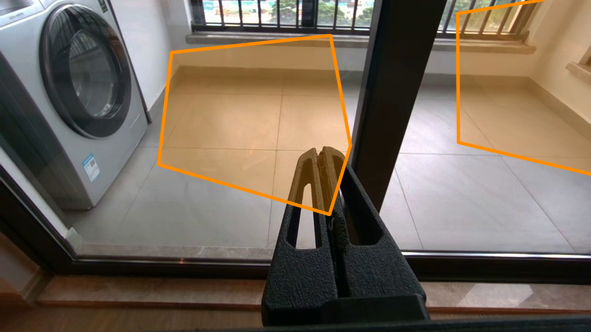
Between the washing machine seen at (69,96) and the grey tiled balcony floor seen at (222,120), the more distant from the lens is the grey tiled balcony floor.
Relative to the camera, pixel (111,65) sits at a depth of 1.28 metres.
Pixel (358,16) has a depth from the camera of 2.00 metres.
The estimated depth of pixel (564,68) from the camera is 1.73 metres.
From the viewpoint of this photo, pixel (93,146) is 1.18 metres away.
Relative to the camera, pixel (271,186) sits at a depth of 1.38 metres.
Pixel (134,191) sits 1.33 metres from the camera.
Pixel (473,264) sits 1.04 metres from the camera.
